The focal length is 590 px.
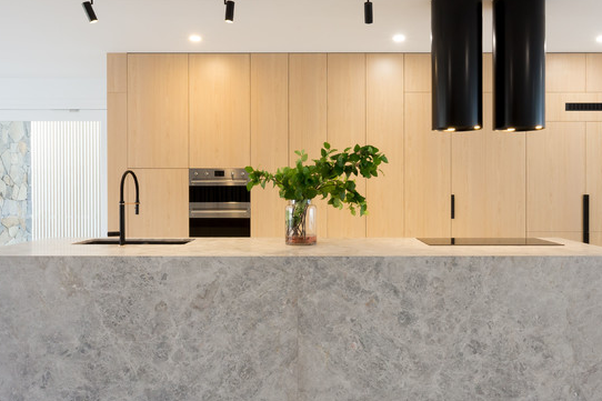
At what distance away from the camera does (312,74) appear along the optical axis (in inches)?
192

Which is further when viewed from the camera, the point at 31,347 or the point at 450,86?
the point at 450,86

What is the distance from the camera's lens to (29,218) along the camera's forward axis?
20.0 ft

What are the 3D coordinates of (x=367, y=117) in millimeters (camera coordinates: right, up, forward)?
(546, 687, 4893)

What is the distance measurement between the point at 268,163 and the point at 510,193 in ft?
6.61

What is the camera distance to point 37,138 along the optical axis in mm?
6063

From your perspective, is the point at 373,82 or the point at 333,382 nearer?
the point at 333,382

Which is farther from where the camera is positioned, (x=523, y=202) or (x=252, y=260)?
(x=523, y=202)

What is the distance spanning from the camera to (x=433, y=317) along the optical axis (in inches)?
104

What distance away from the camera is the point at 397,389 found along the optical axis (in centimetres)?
265

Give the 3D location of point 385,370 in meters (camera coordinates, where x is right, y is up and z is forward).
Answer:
(0.38, -0.76, 2.65)

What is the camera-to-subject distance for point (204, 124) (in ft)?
16.1

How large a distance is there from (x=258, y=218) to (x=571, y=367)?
2877 millimetres

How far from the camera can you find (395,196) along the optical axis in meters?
4.89

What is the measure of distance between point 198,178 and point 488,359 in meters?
2.97

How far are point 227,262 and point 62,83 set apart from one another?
4.19 meters

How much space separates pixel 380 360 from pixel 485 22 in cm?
245

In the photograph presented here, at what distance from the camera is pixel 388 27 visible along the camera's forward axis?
13.6 feet

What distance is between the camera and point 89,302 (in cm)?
261

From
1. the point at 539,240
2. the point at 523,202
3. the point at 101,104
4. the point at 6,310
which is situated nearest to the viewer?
the point at 6,310

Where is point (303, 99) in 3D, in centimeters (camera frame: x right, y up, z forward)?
(2, 83, 488)

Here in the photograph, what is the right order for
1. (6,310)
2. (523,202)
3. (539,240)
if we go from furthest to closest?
(523,202) → (539,240) → (6,310)

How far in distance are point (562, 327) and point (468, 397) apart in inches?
20.6
